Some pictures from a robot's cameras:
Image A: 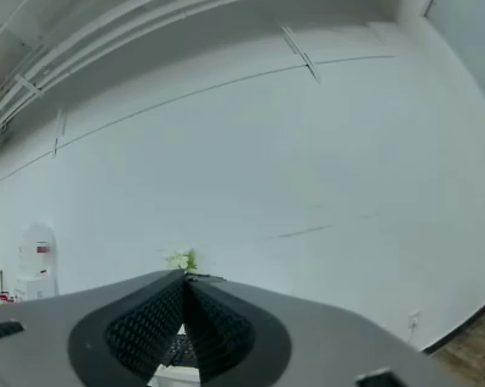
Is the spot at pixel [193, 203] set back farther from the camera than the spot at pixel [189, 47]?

no

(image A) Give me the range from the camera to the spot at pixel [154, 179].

The spot at pixel [154, 179] sits about 1139mm away.

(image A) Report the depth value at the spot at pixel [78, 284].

Its depth is about 996mm.

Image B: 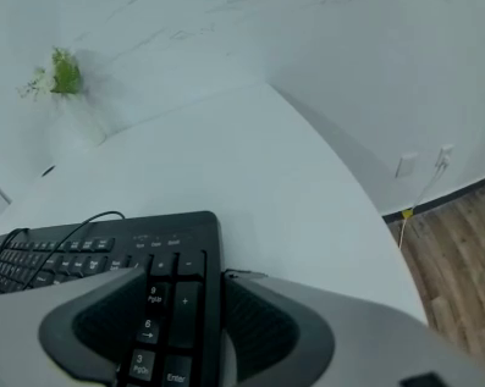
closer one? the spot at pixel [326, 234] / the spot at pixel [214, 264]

That's the spot at pixel [214, 264].

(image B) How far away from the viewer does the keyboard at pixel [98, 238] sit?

Somewhere near 115mm.

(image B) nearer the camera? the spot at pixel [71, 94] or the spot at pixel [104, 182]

The spot at pixel [104, 182], by the look of it.

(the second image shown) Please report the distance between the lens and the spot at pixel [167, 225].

131mm from the camera.

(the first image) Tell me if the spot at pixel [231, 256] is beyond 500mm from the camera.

yes

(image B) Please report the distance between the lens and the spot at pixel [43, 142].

Depth: 449mm.

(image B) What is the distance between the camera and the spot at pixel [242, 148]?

Somewhere near 248mm.

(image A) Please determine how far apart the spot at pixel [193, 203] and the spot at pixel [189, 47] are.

That's roughly 1477mm.

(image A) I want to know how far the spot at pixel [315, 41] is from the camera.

That's 1322mm.

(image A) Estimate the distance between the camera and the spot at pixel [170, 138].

Roughly 1196mm from the viewpoint.

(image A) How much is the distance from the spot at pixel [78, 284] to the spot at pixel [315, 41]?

Looks like 2795mm.

